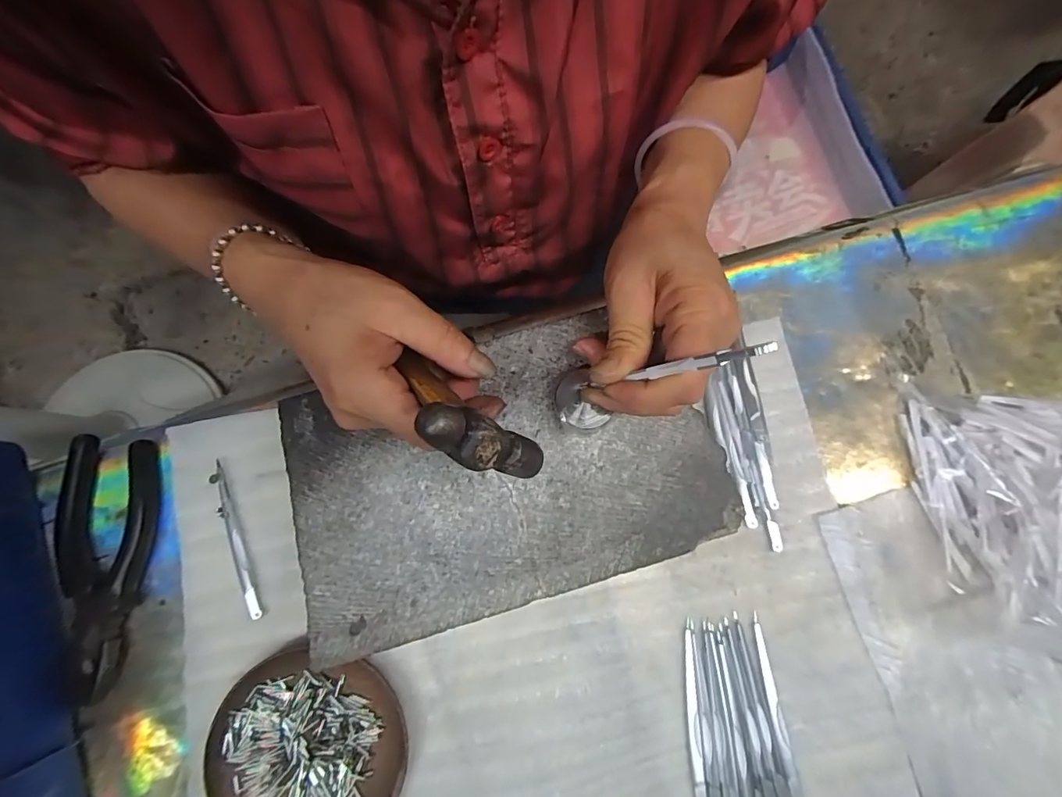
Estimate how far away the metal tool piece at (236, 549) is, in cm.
30.9
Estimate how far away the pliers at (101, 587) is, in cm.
30.0
